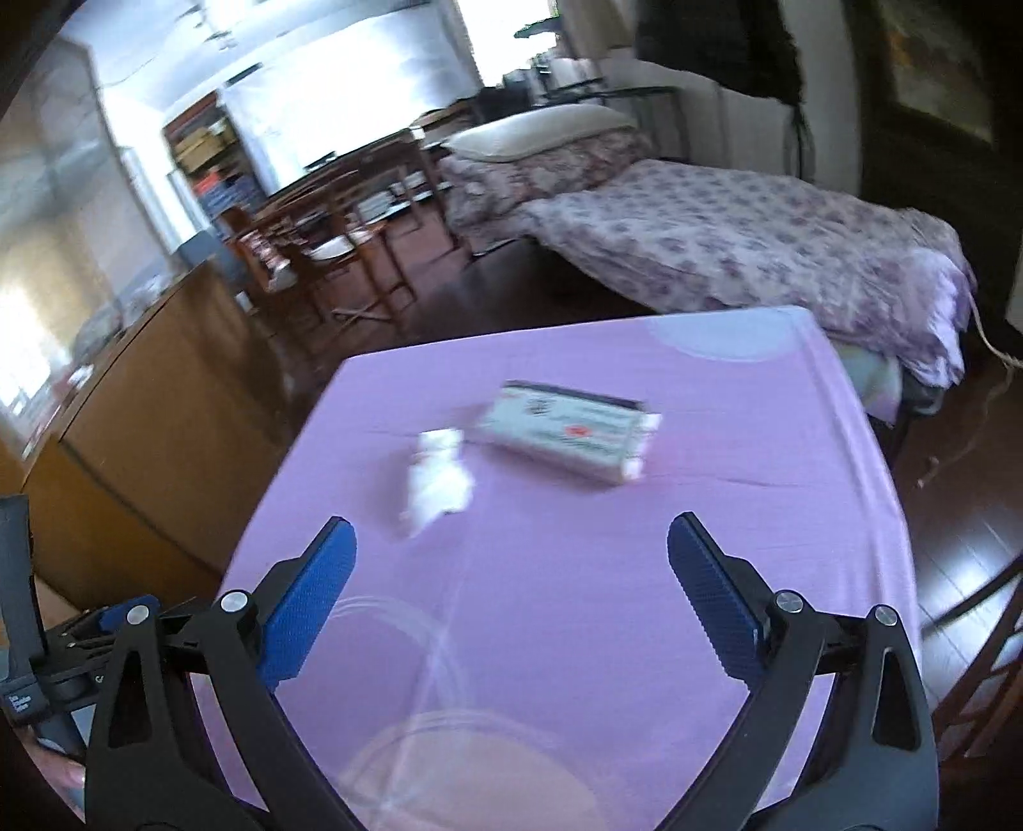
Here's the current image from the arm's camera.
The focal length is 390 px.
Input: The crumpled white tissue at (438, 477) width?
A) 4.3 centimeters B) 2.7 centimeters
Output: A
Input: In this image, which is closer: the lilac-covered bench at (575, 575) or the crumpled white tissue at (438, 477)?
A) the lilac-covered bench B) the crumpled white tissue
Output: A
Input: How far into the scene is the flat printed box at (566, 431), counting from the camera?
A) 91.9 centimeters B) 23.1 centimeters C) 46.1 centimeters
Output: B
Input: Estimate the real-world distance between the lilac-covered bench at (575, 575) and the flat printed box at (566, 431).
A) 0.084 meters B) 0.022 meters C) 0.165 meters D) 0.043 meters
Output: A
